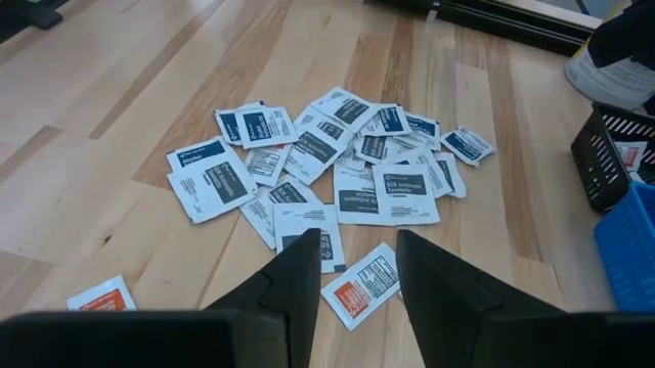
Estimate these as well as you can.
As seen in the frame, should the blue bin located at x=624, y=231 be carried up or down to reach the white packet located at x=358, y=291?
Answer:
Down
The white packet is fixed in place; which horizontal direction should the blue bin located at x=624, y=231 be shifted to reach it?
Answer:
Left
